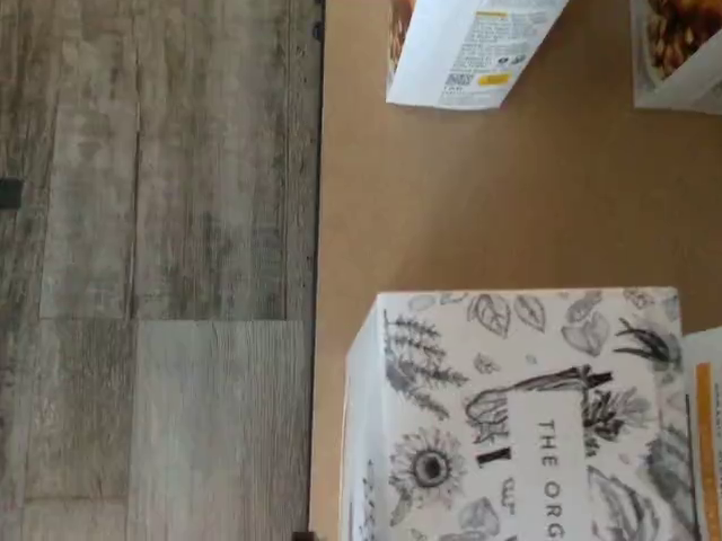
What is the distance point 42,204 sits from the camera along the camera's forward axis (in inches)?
15.38

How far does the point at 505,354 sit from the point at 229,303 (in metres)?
0.276

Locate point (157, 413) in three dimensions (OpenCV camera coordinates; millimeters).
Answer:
(-117, 72, 376)

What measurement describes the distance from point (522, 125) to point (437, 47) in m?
0.082

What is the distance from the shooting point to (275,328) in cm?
39.1

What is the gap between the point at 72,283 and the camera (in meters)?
0.384

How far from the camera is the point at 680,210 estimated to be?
1.135 ft

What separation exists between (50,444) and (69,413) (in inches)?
0.74

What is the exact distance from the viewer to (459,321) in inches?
5.46

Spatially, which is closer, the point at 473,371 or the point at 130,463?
the point at 473,371

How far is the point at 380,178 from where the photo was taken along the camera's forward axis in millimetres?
335

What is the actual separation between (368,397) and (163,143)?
0.295m

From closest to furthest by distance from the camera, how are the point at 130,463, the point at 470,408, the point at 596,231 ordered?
the point at 470,408, the point at 596,231, the point at 130,463

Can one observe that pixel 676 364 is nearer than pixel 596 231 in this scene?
Yes

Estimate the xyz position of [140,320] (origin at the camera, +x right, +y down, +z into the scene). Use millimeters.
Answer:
(-130, 21, 384)

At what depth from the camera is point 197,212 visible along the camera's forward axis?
1.307ft

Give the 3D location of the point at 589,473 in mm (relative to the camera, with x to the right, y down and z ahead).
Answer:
(42, 37, 132)

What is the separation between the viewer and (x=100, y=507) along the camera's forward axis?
365 millimetres

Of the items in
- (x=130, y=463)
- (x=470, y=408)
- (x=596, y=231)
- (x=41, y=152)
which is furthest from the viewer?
(x=41, y=152)

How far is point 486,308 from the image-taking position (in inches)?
5.49

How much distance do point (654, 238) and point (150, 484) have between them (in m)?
0.293

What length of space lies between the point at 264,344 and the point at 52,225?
13.8 centimetres

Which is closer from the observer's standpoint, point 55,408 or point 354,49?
point 354,49
